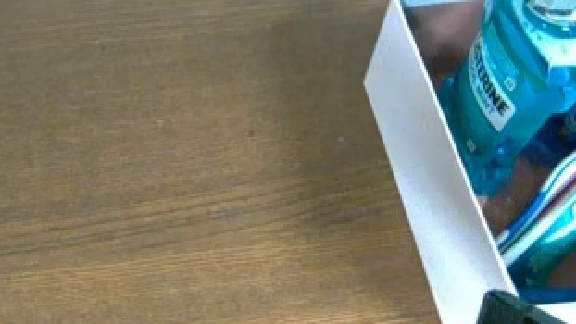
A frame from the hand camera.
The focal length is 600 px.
Input: What is the depth value of point (284, 250)?
Output: Point (284, 250) has a depth from the camera of 0.379 meters.
Input: How far away from the viewer does point (426, 204) sit?
Output: The depth of point (426, 204) is 0.359 meters.
Input: Would you say point (541, 286) sits under 0.2 meters away from the camera? (yes/no)
Output: No
Input: Estimate how far from the lens point (49, 167) is.
Output: Relative to the camera, point (49, 167) sits at a depth of 0.391 meters.
Input: In terms of distance to the camera, which is greater: point (12, 245) or point (100, 63)?
Output: Comparing point (12, 245) with point (100, 63), the object at greater depth is point (100, 63).
Input: Tell me the distance from the viewpoint to point (343, 243).
Output: Point (343, 243) has a depth from the camera of 0.385 meters.
Input: Point (426, 204) to point (343, 243), how far?
Output: The distance from point (426, 204) to point (343, 243) is 0.057 meters.
